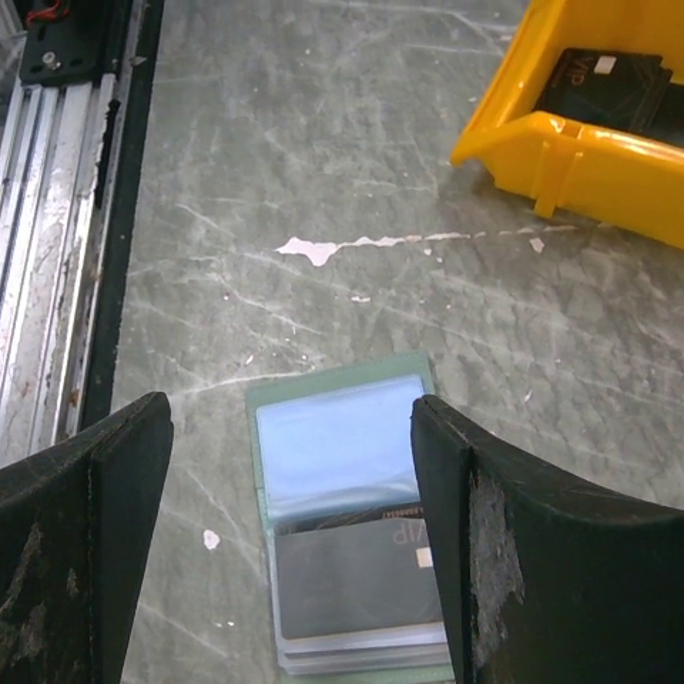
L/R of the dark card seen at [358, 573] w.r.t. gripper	right
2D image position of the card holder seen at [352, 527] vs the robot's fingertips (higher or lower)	lower
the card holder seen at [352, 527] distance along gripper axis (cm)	2.1
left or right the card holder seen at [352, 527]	right
